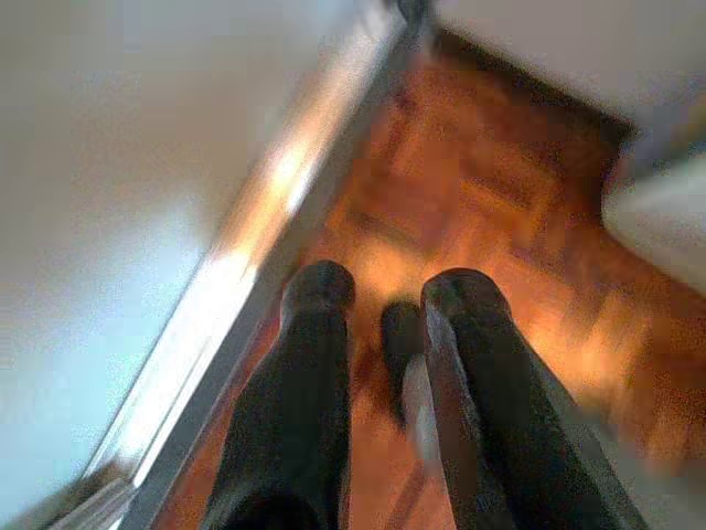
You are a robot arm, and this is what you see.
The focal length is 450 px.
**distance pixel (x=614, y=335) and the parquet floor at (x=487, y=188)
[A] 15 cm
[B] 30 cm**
[B]

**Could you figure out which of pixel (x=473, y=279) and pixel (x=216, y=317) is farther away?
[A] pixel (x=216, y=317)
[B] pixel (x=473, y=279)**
[A]

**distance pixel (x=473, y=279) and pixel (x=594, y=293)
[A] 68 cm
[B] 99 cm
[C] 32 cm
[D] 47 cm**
[A]

